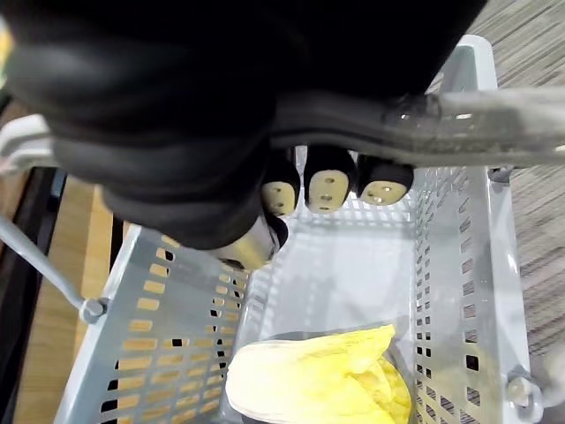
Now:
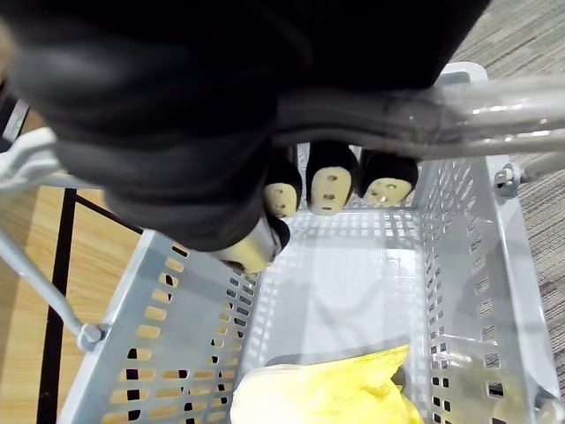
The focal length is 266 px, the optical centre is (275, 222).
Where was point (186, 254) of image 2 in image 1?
hidden
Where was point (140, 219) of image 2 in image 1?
on the gripper
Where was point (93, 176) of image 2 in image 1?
on the gripper
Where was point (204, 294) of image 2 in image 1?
hidden
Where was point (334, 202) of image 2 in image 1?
on the gripper
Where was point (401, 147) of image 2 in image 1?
on the gripper
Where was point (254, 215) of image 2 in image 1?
on the gripper
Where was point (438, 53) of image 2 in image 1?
on the gripper
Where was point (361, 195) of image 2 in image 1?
on the gripper
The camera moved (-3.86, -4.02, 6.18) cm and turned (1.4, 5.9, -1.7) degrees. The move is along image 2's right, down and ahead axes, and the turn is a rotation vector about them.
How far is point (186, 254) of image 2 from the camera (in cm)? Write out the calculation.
Same point in image 1: hidden, so can't triangulate
Depth ≈ 25.9 cm
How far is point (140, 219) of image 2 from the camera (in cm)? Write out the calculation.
Same point in image 1: it moves with the camera, so can't triangulate
Depth ≈ 6.7 cm
